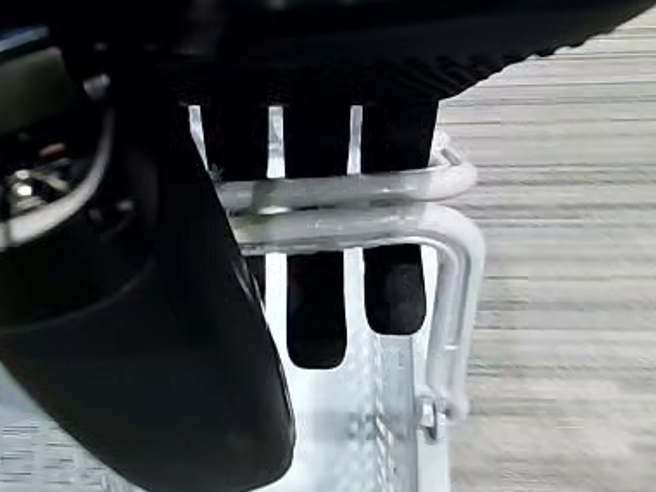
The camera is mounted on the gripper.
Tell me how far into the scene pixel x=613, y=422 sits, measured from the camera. Relative to the camera, pixel x=613, y=422 sits at a depth of 61.0 cm.
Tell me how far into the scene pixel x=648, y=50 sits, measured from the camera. Relative to the camera, pixel x=648, y=50 sits at a depth of 85.5 cm.
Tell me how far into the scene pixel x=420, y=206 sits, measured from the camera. Relative to the camera, pixel x=420, y=206 sits at a depth of 10.5 cm.
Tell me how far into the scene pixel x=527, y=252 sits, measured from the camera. Relative to the camera, pixel x=527, y=252 sits at a depth of 70.6 cm.
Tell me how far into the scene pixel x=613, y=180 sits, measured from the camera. Relative to the camera, pixel x=613, y=180 sits at a depth of 75.3 cm.
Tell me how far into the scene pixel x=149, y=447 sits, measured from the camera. Relative to the camera, pixel x=149, y=447 sits at a depth of 7.3 cm.
